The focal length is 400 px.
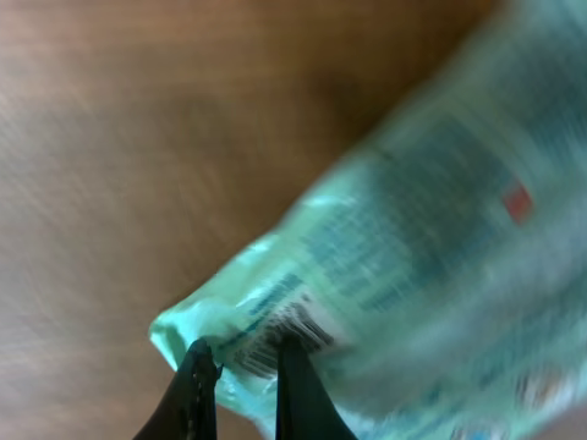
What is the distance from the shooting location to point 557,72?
10.1cm

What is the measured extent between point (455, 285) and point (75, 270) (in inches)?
3.93

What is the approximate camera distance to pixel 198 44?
3.27 inches

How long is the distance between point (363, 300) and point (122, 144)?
0.234 feet

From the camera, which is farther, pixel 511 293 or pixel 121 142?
pixel 511 293

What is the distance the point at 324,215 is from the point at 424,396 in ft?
0.227

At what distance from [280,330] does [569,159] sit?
0.087m

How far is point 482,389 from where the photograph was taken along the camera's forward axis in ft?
0.428

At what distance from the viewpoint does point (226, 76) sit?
86mm

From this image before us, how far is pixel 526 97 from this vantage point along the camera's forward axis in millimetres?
101

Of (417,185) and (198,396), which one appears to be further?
(417,185)

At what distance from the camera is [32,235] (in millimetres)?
87

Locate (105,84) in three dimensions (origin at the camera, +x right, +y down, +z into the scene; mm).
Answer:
(-40, -29, 81)

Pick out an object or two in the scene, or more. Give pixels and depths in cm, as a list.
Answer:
- teal packet (439, 245): 10.8 cm
- barcode (285, 330): 10.4 cm

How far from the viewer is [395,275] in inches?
4.22

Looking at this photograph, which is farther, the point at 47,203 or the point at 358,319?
the point at 358,319

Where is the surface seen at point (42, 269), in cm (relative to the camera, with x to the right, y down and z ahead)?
(-6.0, 1.2, 9.0)

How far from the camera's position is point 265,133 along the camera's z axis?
92 mm
